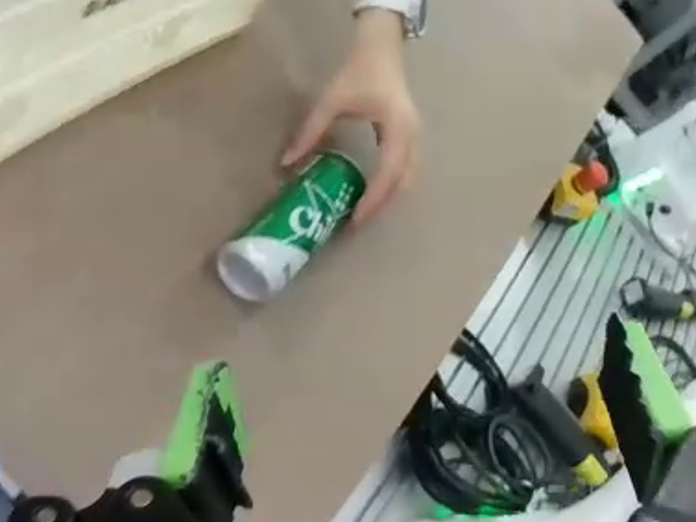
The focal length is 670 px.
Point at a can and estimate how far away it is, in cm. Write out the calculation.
Location: (268, 253)
Endpoints: (270, 205), (314, 249)
Size in pixels = sqrt((314 - 270)**2 + (249 - 205)**2) = 62 px
Physical size ~ 4.5 cm
Distance = focal length * physical size / size in pixels = 670 * 4.5 / 62 = 48.6 cm
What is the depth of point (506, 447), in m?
0.67
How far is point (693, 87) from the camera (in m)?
2.81
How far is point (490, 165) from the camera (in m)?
0.71
